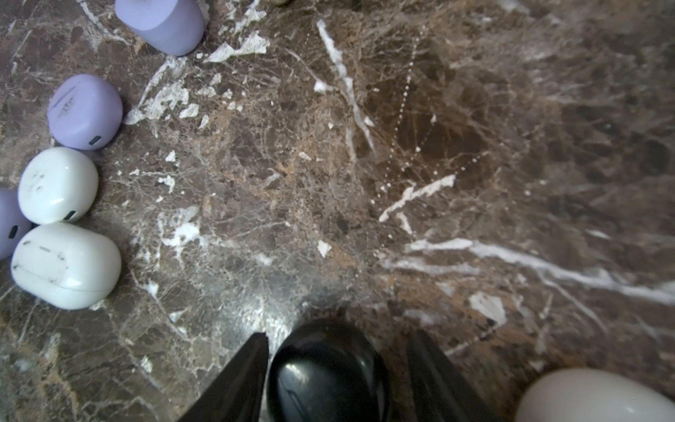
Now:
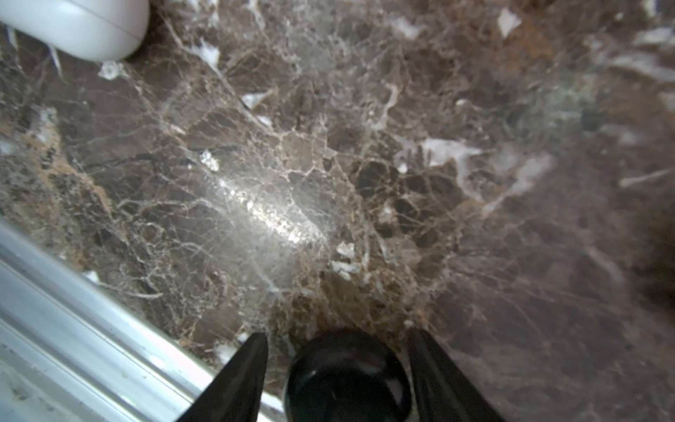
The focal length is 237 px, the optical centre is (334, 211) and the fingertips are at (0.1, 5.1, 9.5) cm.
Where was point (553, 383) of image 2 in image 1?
out of view
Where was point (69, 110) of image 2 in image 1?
[67, 334]
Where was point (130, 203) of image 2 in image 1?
[91, 404]
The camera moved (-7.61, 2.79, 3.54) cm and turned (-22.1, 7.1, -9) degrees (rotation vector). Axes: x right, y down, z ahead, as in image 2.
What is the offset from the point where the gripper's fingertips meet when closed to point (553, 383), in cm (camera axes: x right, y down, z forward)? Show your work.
In image 1: out of view, so can't triangulate
Depth ≈ 9.3 cm
Right of the camera ≈ 8.6 cm
Down from the camera ≈ 6.3 cm
From the fingertips = (right, down, depth) - fingertips = (8.6, 6.3, 9.3) - (0.1, 5.1, 9.5) = (8.5, 1.2, -0.2) cm
Is that point where the fingertips would close? no
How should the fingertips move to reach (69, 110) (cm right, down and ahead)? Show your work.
In image 1: (67, 334)
Lens distortion: small, but non-square pixels can throw off triangulation
Depth ≈ 10.1 cm
Right of the camera ≈ -11.4 cm
Down from the camera ≈ -4.0 cm
From the fingertips = (right, down, depth) - fingertips = (-11.4, -4.0, 10.1) - (0.1, 5.1, 9.5) = (-11.5, -9.1, 0.6) cm
Is that point where the fingertips would close? no
